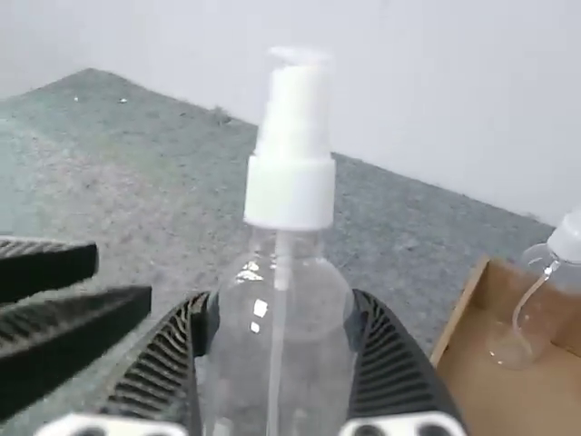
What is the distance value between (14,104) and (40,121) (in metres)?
0.08

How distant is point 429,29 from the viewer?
18.86 inches

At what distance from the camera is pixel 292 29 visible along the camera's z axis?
0.55 metres

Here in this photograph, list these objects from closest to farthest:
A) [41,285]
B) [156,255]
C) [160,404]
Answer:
1. [160,404]
2. [41,285]
3. [156,255]

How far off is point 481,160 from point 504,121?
56 mm

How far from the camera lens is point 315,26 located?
0.54 meters

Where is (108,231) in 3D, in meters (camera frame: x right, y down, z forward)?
(-0.199, 0.013, 0.430)

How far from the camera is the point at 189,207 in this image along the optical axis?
460 mm

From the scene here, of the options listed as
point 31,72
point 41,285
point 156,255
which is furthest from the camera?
point 31,72

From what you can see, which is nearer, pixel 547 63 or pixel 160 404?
pixel 160 404

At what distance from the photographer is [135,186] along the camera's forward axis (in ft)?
1.58

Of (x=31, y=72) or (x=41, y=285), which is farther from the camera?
(x=31, y=72)

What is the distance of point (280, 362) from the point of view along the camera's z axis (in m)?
0.12

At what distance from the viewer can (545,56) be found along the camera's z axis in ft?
1.46

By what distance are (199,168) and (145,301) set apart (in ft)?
1.22

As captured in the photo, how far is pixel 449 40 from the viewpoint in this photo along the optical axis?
1.560ft

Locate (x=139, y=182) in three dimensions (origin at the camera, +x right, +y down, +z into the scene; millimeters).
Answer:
(-191, -44, 490)

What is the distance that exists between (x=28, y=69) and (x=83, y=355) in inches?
36.16

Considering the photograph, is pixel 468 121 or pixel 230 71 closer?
pixel 468 121

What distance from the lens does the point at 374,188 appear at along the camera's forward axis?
54.1 cm

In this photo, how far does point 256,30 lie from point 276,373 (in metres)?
0.55

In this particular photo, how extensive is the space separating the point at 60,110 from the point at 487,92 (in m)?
0.58

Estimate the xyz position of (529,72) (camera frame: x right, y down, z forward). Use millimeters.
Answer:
(257, -163, 458)
